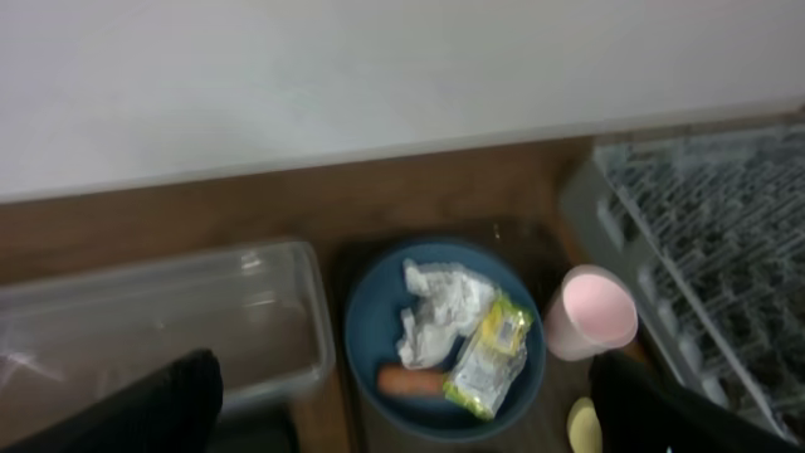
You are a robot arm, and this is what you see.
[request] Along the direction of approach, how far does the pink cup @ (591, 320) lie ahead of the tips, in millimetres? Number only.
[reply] 276
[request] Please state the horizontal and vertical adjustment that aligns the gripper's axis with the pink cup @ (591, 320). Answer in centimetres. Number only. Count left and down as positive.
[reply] [-19.9, 20.8]
